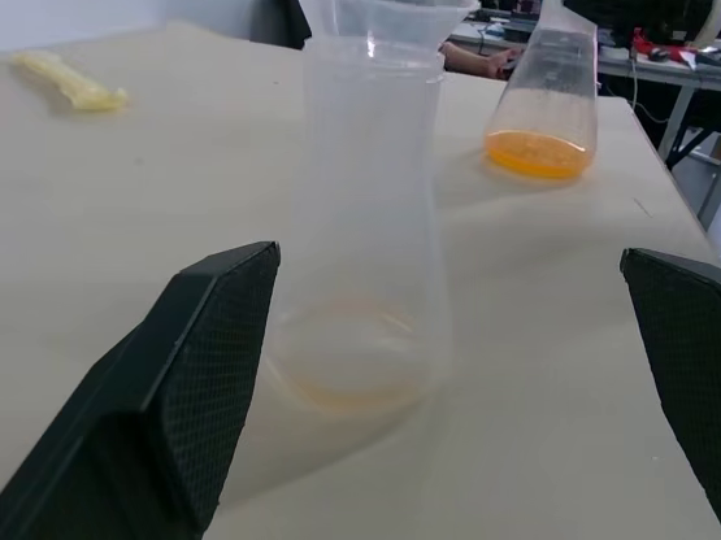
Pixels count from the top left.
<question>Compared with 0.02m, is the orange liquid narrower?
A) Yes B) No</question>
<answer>B)</answer>
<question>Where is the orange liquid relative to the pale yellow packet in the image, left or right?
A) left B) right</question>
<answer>B)</answer>
